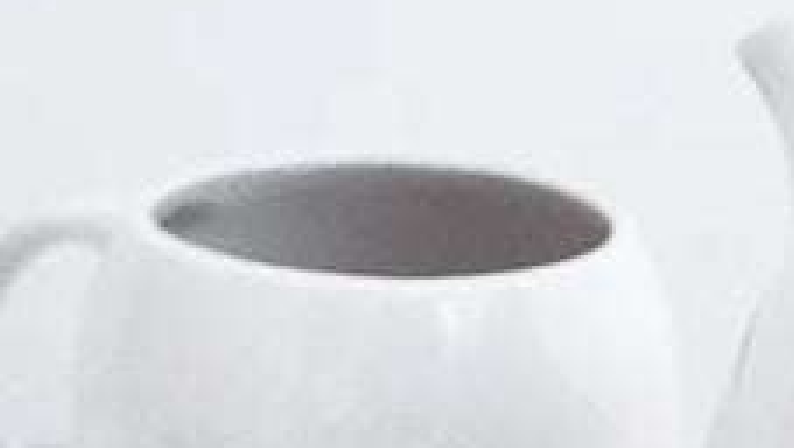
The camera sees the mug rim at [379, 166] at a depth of 94.9 cm.
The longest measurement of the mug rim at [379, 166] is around 8.8 cm.
